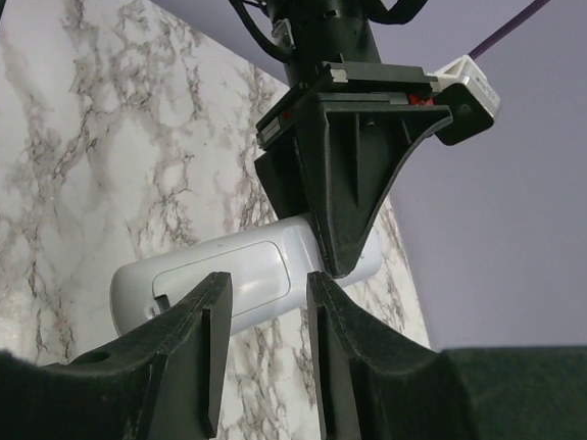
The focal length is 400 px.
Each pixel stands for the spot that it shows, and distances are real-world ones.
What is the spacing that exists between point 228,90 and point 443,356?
24.59 inches

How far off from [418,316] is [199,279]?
0.649m

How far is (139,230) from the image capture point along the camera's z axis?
1.329 ft

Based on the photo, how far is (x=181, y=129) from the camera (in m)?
0.508

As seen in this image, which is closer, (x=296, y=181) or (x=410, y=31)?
(x=296, y=181)

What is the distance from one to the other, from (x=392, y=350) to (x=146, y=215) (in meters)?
0.386

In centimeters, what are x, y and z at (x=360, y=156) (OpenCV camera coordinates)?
(3.5, -3.3, 21.1)

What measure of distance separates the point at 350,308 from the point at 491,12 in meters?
0.819

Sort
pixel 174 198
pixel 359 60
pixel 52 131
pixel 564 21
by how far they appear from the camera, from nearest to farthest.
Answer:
pixel 359 60, pixel 52 131, pixel 174 198, pixel 564 21

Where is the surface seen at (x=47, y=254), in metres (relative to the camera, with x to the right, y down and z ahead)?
(-0.210, 0.030, 0.334)

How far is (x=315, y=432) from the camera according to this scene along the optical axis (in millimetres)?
455

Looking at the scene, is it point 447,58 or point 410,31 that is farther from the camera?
point 447,58

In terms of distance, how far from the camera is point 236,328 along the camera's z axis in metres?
0.174

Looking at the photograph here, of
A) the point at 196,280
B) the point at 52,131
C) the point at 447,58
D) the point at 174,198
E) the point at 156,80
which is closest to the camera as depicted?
the point at 196,280

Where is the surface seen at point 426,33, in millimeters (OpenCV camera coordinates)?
(246, -346, 749)

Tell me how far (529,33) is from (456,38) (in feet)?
0.400

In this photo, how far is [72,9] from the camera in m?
0.465

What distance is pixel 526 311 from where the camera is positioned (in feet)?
2.089

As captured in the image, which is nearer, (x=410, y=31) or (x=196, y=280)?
(x=196, y=280)

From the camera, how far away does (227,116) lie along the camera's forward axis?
0.584 metres

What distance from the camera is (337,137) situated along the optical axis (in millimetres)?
206

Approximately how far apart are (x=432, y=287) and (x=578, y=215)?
0.264m

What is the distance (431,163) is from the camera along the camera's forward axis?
0.822 m
